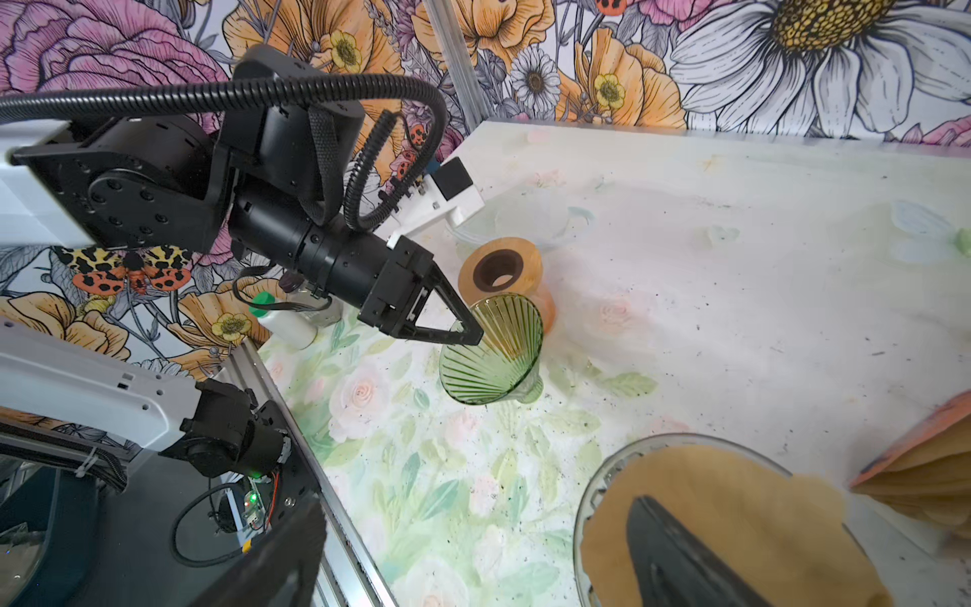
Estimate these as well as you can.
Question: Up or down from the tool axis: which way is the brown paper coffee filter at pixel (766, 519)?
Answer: Down.

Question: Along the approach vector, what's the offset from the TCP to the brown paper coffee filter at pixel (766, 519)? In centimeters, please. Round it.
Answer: 3cm.

